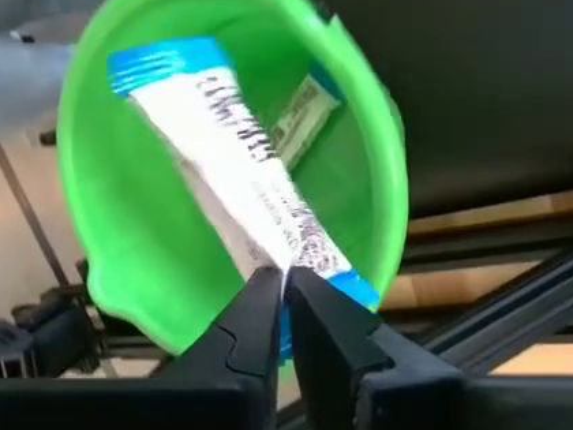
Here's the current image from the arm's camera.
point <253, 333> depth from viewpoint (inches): 2.8
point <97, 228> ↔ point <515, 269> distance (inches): 9.3
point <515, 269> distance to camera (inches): 10.6
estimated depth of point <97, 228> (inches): 8.5
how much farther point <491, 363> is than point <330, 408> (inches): 4.6
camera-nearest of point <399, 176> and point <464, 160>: point <399, 176>
